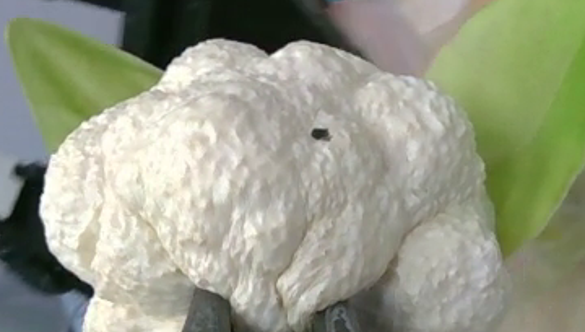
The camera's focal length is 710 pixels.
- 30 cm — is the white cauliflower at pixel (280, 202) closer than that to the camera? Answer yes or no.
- Yes.
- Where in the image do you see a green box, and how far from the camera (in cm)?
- No green box in view.
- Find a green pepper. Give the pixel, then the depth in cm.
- Green pepper not visible.
